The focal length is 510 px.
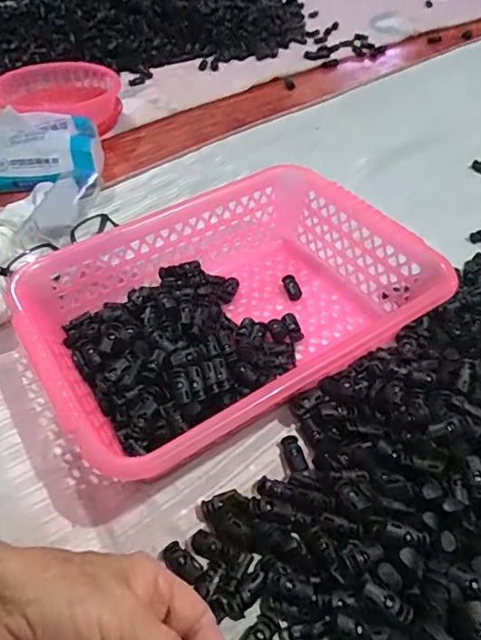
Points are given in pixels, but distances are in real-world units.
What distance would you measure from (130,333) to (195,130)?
43.2 cm

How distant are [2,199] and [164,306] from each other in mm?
325

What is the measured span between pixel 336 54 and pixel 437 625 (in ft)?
3.02

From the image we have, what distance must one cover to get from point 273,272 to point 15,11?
2.464ft

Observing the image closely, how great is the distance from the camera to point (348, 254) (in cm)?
47.3

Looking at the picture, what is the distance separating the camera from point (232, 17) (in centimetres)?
98.1

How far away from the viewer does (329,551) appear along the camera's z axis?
31.2 cm

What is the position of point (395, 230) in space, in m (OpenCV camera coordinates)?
(0.130, -0.076, 0.431)

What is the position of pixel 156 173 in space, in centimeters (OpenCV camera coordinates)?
(-10.4, -18.2, 62.7)

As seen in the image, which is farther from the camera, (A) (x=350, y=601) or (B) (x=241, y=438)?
(B) (x=241, y=438)

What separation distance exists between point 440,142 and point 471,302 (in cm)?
32.0

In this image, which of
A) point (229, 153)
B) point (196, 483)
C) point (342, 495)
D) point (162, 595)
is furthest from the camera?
point (229, 153)

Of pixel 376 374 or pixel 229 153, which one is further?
pixel 229 153

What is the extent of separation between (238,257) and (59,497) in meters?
0.27

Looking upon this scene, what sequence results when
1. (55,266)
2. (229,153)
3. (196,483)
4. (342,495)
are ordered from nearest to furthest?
(342,495), (196,483), (55,266), (229,153)

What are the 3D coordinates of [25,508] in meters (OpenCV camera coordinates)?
(-0.143, 0.126, 0.340)

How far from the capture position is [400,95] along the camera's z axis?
2.421ft

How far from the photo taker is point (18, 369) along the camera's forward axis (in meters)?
0.41

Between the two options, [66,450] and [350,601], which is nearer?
[350,601]

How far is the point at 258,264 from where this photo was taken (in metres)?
0.51

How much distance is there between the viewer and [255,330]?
0.43 metres

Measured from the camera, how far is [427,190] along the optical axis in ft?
1.99

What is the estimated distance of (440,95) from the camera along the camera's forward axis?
0.73 meters
